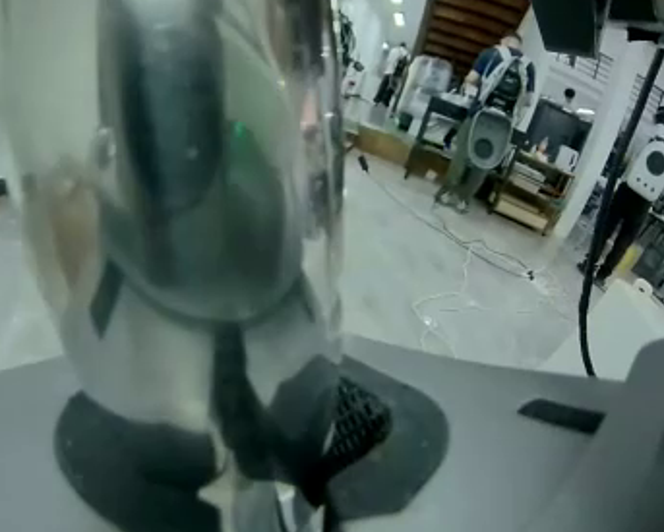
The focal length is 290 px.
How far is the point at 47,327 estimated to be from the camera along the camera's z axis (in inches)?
23.98

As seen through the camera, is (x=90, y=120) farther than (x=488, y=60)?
No

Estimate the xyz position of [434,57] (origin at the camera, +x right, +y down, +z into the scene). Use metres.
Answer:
(1.617, -2.739, 3.467)

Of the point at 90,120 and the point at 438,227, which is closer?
the point at 90,120

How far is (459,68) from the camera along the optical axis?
3770 mm

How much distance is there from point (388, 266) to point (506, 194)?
2.179 m

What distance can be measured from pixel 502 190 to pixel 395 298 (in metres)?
2.269

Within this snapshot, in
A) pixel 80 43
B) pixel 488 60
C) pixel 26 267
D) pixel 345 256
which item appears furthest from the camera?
pixel 488 60

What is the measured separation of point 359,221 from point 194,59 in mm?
1822

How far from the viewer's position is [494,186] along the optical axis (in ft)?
9.752

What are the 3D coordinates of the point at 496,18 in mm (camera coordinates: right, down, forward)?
(2414, -2924, 2895)

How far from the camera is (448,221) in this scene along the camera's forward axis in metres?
2.304

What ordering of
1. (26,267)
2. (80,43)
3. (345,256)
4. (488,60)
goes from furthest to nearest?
(488,60)
(345,256)
(26,267)
(80,43)

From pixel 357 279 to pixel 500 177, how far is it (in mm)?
2353

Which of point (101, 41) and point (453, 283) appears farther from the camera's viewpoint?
point (453, 283)

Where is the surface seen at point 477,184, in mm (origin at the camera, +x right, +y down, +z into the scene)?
(1267, -625, 2464)

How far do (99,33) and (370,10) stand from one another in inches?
225.11

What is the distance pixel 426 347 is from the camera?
1.209 metres

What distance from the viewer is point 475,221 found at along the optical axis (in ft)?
8.207

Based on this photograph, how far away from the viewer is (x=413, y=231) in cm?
197.5

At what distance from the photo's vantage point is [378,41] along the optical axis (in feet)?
13.451

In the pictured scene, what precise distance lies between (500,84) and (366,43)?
3.374 m

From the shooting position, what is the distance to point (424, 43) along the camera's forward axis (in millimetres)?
3688
